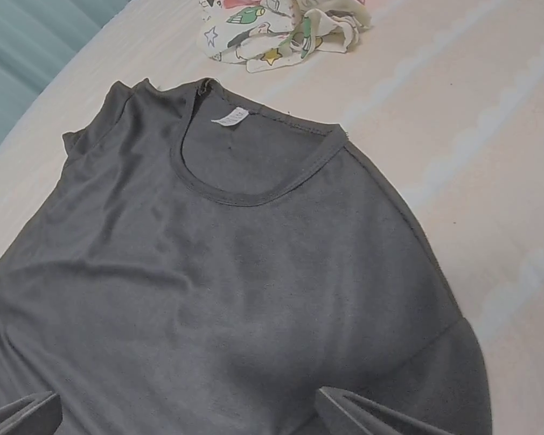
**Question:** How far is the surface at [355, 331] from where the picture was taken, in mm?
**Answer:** The camera is 139 millimeters from the surface at [355, 331].

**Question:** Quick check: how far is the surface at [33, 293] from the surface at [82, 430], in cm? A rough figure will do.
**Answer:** Close to 19 centimeters.

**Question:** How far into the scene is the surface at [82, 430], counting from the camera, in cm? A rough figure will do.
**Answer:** I'd say 14 centimeters.

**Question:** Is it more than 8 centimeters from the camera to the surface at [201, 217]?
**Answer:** Yep

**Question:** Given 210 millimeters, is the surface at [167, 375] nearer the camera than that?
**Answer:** Yep

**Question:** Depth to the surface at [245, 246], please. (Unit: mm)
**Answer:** 186 millimeters or so.

